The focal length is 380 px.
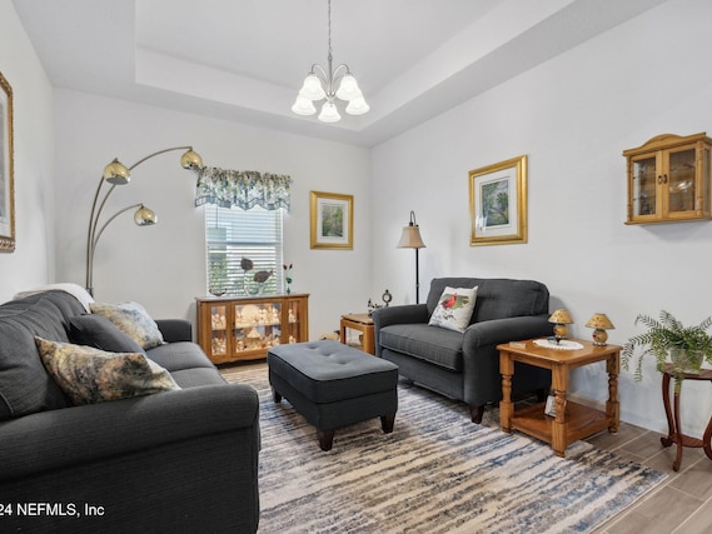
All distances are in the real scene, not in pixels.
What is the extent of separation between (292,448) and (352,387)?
0.50 metres

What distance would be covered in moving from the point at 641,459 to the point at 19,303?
3.15m

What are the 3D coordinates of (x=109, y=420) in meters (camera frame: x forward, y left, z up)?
(1.12, 0.71, -0.44)

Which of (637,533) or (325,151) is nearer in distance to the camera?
(637,533)

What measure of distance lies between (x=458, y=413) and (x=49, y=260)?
354cm

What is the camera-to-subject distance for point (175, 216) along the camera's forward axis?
4064 mm

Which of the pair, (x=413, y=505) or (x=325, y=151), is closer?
(x=413, y=505)

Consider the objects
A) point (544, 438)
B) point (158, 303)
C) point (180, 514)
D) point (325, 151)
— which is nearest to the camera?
point (180, 514)

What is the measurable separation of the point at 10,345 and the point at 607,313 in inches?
124

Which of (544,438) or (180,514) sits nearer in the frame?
(180,514)

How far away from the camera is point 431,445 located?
2.23 m

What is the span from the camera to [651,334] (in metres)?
2.03

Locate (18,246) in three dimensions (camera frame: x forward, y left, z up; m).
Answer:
(2.42, 2.08, 0.12)

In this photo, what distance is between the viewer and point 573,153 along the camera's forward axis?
285 cm

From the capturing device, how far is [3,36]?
2.20 meters

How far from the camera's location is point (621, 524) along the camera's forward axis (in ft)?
5.06

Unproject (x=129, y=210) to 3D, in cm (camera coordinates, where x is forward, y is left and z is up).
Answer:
(385, 224, 56)

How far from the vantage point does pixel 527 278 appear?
10.6 ft

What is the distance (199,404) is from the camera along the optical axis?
1.22m

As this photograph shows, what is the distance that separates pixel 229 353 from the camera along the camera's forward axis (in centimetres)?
396

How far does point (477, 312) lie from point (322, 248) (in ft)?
7.62

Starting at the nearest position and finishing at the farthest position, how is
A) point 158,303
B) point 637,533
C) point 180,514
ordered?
1. point 180,514
2. point 637,533
3. point 158,303

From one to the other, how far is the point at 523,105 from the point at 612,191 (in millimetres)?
1111
